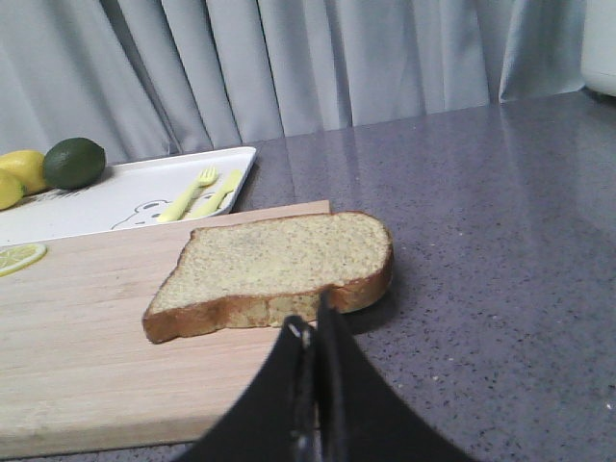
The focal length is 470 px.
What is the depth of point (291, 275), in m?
0.27
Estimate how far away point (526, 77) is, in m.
0.73
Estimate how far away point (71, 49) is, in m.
0.72
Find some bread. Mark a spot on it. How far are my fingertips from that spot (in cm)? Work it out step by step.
Where the fingertips would meet: at (317, 349), depth ≈ 11.7 cm
Bread: at (279, 263), depth ≈ 28.8 cm
Forward = object depth - fingertip depth = 28.8 - 11.7 = 17.1 cm
Right of the fingertips ≈ -1.8 cm
Down from the fingertips ≈ -0.6 cm
Straight-line distance = √(forward² + right² + down²) = √(17.1² + (-1.8)² + (-0.6)²) = 17.2 cm
